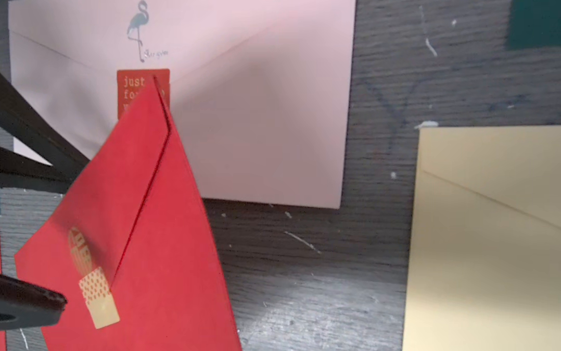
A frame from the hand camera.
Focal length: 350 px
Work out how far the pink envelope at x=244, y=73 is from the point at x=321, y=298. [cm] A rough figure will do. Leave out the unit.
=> 11
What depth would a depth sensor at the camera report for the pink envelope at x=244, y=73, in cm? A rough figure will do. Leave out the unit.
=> 18
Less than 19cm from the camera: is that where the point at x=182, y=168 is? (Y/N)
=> Y
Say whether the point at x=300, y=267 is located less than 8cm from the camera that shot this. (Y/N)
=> N
